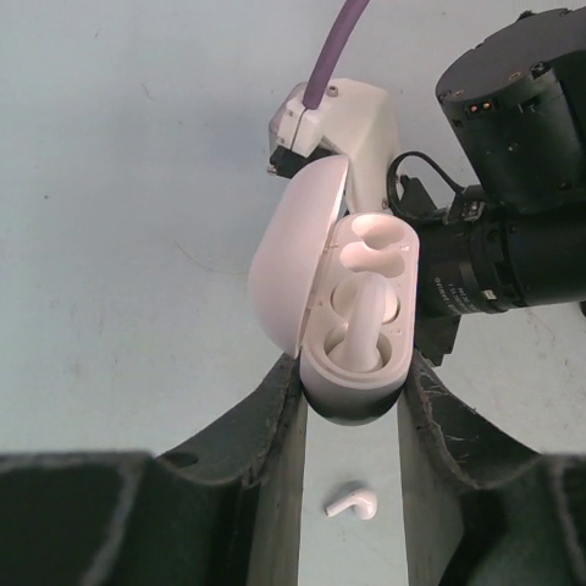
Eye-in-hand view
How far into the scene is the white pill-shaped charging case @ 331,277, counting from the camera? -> About 4.9 in
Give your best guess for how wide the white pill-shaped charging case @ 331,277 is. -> About 1.5 in
